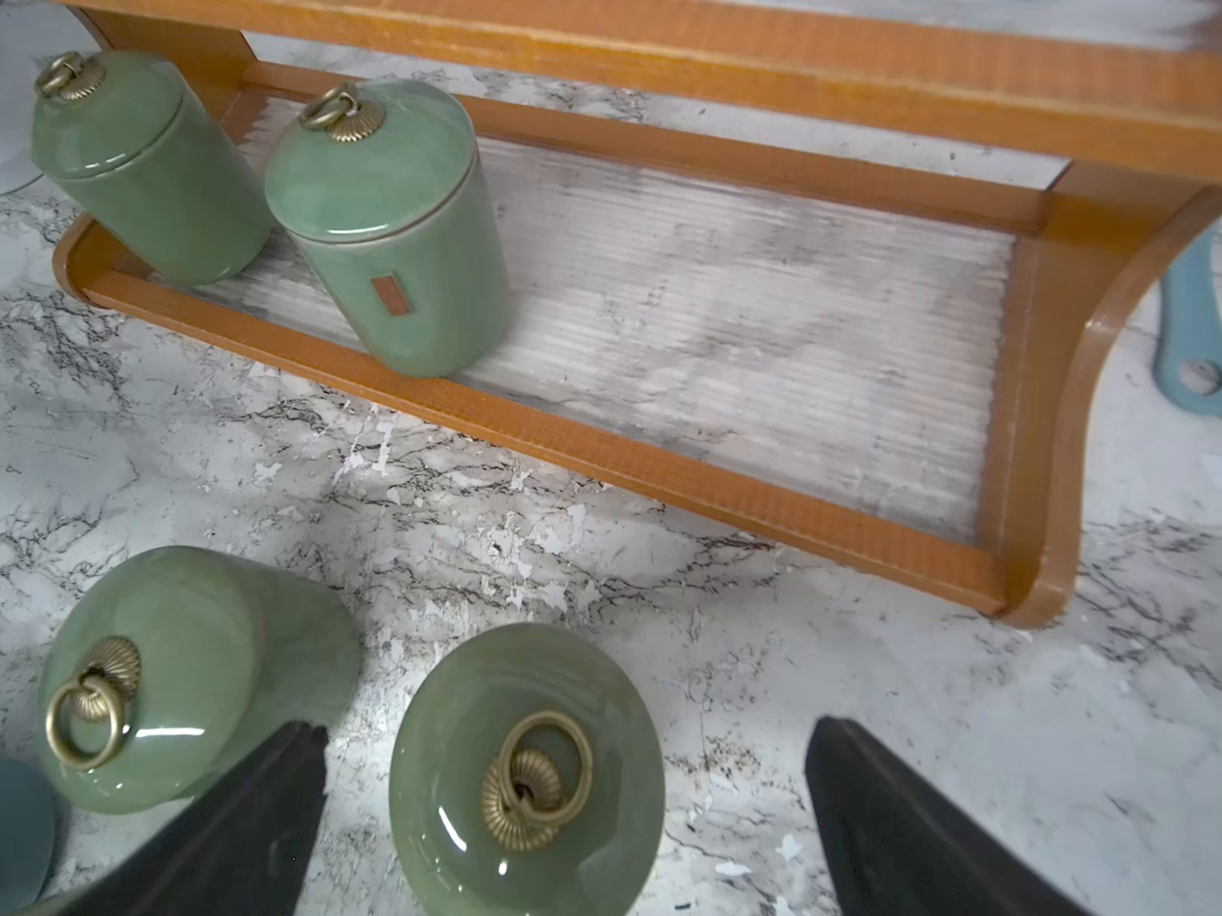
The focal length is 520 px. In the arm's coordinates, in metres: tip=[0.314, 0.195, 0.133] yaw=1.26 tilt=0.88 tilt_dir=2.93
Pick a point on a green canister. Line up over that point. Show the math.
Green canister: pixel (130, 146)
Where the gripper would land: (571, 742)
Offset right in the picture ≈ -0.185 m
Offset up in the picture ≈ 0.207 m
Picture right, in the arm's axes = (cos(yaw), sin(yaw)) = (cos(1.26), sin(1.26)) = (0.306, 0.952)
Picture up, in the arm's axes = (-sin(yaw), cos(yaw)) = (-0.952, 0.306)
Move = offset right × picture right + offset up × picture up = -0.185 × (0.306, 0.952) + 0.207 × (-0.952, 0.306) = (-0.254, -0.113) m
Target = tip + move = (0.314, 0.195) + (-0.254, -0.113) = (0.060, 0.082) m
Distance to move = √((-0.254)² + (-0.113)²) = 0.278 m
Lined up before moving (within 0.02 m)? 0.278 ≥ 0.02, so no
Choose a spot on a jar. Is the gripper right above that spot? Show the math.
Jar: pixel (526, 711)
Where the gripper would land: (571, 742)
Offset right in the picture ≈ -0.012 m
Offset up in the picture ≈ 0.007 m
Picture right, in the arm's axes = (cos(yaw), sin(yaw)) = (cos(1.26), sin(1.26)) = (0.306, 0.952)
Picture up, in the arm's axes = (-sin(yaw), cos(yaw)) = (-0.952, 0.306)
Move = offset right × picture right + offset up × picture up = -0.012 × (0.306, 0.952) + 0.007 × (-0.952, 0.306) = (-0.010, -0.009) m
Target = tip + move = (0.314, 0.195) + (-0.010, -0.009) = (0.304, 0.186) m
Distance to move = √((-0.010)² + (-0.009)²) = 0.013 m
Lined up (within 0.02 m)? 0.013 < 0.02, so yes
